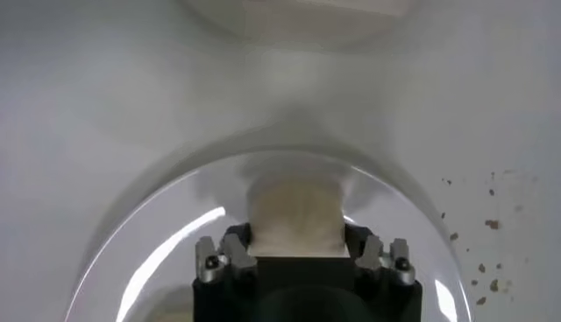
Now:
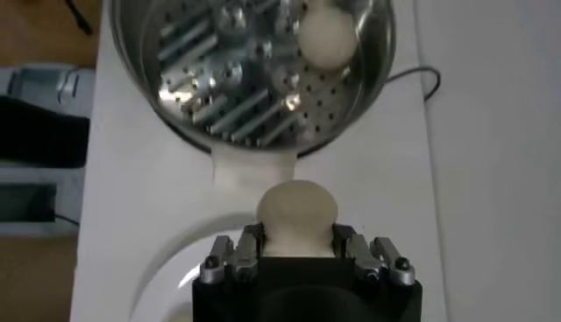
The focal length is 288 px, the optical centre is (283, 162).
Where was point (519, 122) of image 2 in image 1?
out of view
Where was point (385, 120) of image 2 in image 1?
out of view
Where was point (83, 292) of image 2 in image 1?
out of view
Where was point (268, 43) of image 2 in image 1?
out of view
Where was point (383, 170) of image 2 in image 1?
[535, 55]
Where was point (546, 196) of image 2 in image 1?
out of view
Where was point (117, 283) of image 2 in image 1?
[44, 251]
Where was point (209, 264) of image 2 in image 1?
on the gripper
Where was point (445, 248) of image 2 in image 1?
out of view
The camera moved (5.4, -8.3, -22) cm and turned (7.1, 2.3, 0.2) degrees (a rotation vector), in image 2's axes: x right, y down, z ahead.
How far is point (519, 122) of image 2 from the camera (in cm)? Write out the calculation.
Same point in image 1: out of view, so can't triangulate
Depth ≈ 57.6 cm
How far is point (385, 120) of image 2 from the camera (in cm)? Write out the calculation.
Same point in image 1: out of view, so can't triangulate
Depth ≈ 53.6 cm
